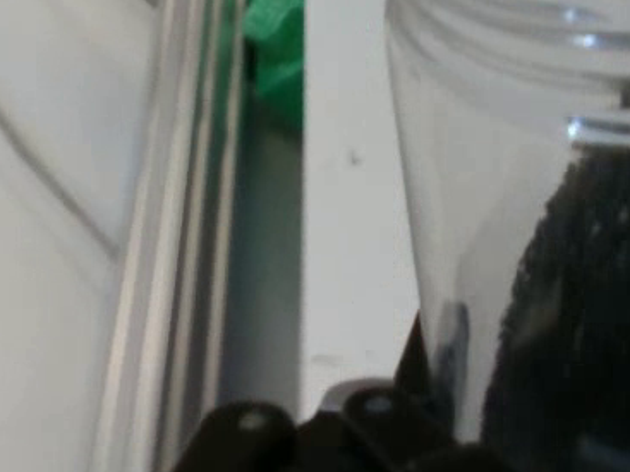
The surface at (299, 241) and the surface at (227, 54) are 20.2 cm apart.
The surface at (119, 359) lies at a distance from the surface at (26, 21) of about 27.9 cm.
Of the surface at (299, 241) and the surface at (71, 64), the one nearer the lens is the surface at (71, 64).
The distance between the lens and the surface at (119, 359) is 69.7 cm.
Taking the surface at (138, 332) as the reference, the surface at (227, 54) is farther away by 16.9 cm.
